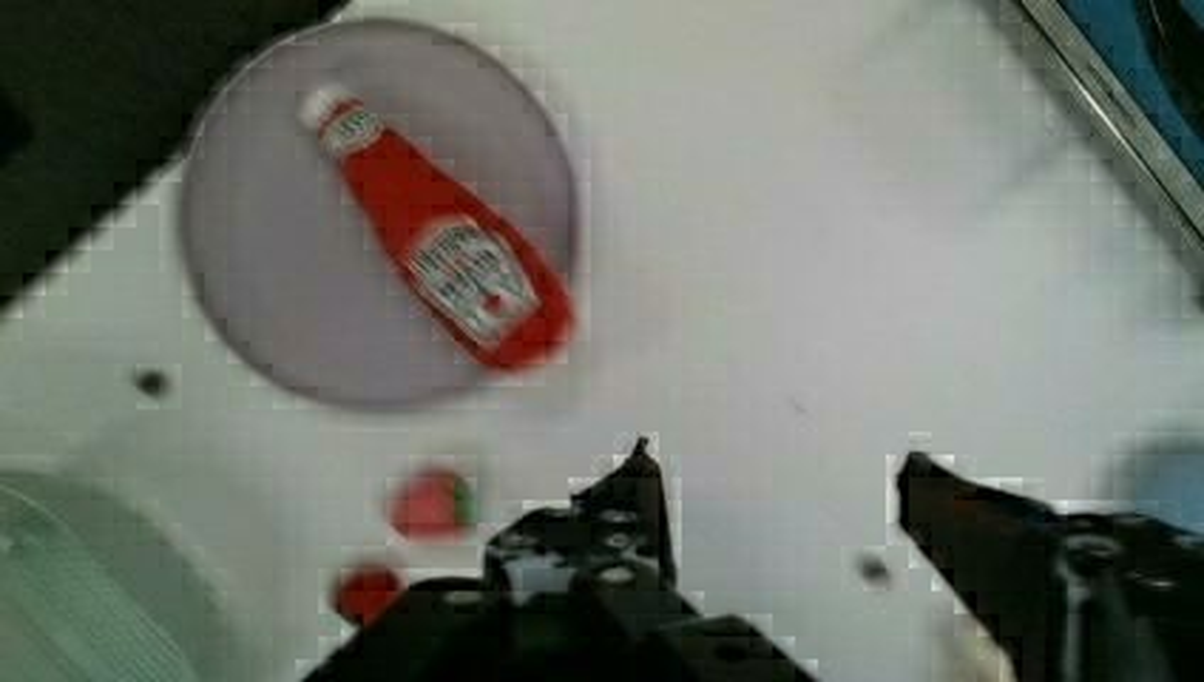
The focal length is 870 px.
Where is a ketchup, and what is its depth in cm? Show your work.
Position in the image: (438, 257)
Opposite edges: (306, 103), (553, 350)
Span in pixels = √((553 − 306)² + (350 − 103)²) = 349 px
Actual span ≈ 21.3 cm
Depth = focal length × actual span / span in pixels = 870 × 21.3 / 349 = 53.1 cm
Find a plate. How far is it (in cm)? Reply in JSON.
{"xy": [265, 240], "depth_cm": 53.4}
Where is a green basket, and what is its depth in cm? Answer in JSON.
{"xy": [78, 598], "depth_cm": 54.9}
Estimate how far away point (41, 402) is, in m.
0.547
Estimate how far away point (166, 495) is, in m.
0.549
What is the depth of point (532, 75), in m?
0.550
